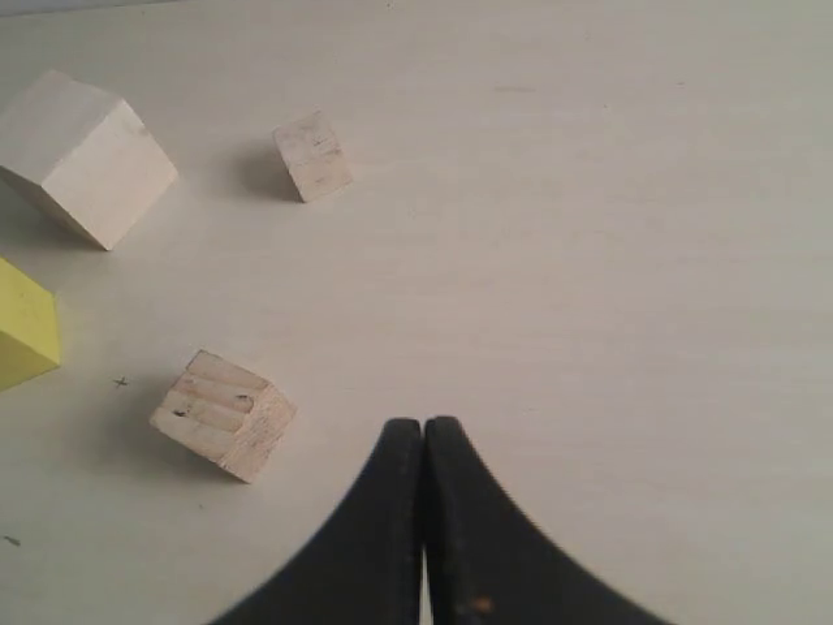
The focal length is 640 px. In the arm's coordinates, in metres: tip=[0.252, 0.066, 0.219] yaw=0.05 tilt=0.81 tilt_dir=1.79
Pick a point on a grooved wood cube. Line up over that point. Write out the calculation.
Grooved wood cube: at (224, 412)
Going straight down, the gripper lands at: (486, 549)
Gap right in the image ≈ -0.136 m
Gap up in the image ≈ 0.065 m
Image right, in the arm's axes = (cos(yaw), sin(yaw)) = (cos(0.05), sin(0.05)) = (0.999, 0.050)
Image up, in the arm's axes = (-sin(yaw), cos(yaw)) = (-0.050, 0.999)
Move = gap right × image right + gap up × image up = -0.136 × (0.999, 0.050) + 0.065 × (-0.050, 0.999) = (-0.139, 0.058) m
Target = tip + move = (0.252, 0.066) + (-0.139, 0.058) = (0.113, 0.124) m
Distance to move = √((-0.139)² + 0.058²) = 0.151 m
Lined up to begin with (within 0.02 m)? 0.151 ≥ 0.02, so no
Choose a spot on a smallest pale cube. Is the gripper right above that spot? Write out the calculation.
Smallest pale cube: at (314, 155)
Going straight down, the gripper lands at: (486, 549)
Gap right in the image ≈ -0.109 m
Gap up in the image ≈ 0.250 m
Image right, in the arm's axes = (cos(yaw), sin(yaw)) = (cos(0.05), sin(0.05)) = (0.999, 0.050)
Image up, in the arm's axes = (-sin(yaw), cos(yaw)) = (-0.050, 0.999)
Move = gap right × image right + gap up × image up = -0.109 × (0.999, 0.050) + 0.250 × (-0.050, 0.999) = (-0.121, 0.244) m
Target = tip + move = (0.252, 0.066) + (-0.121, 0.244) = (0.131, 0.310) m
Distance to move = √((-0.121)² + 0.244²) = 0.272 m
Lined up (within 0.02 m)? 0.272 ≥ 0.02, so no
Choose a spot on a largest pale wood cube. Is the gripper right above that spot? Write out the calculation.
Largest pale wood cube: at (85, 155)
Going straight down, the gripper lands at: (486, 549)
Gap right in the image ≈ -0.254 m
Gap up in the image ≈ 0.239 m
Image right, in the arm's axes = (cos(yaw), sin(yaw)) = (cos(0.05), sin(0.05)) = (0.999, 0.050)
Image up, in the arm's axes = (-sin(yaw), cos(yaw)) = (-0.050, 0.999)
Move = gap right × image right + gap up × image up = -0.254 × (0.999, 0.050) + 0.239 × (-0.050, 0.999) = (-0.266, 0.226) m
Target = tip + move = (0.252, 0.066) + (-0.266, 0.226) = (-0.014, 0.292) m
Distance to move = √((-0.266)² + 0.226²) = 0.349 m
Lined up (within 0.02 m)? 0.349 ≥ 0.02, so no
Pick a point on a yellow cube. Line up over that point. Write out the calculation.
Yellow cube: at (24, 341)
Going straight down, the gripper lands at: (486, 549)
Gap right in the image ≈ -0.282 m
Gap up in the image ≈ 0.118 m
Image right, in the arm's axes = (cos(yaw), sin(yaw)) = (cos(0.05), sin(0.05)) = (0.999, 0.050)
Image up, in the arm's axes = (-sin(yaw), cos(yaw)) = (-0.050, 0.999)
Move = gap right × image right + gap up × image up = -0.282 × (0.999, 0.050) + 0.118 × (-0.050, 0.999) = (-0.288, 0.104) m
Target = tip + move = (0.252, 0.066) + (-0.288, 0.104) = (-0.036, 0.170) m
Distance to move = √((-0.288)² + 0.104²) = 0.306 m
Lined up to begin with (within 0.02 m)? 0.306 ≥ 0.02, so no
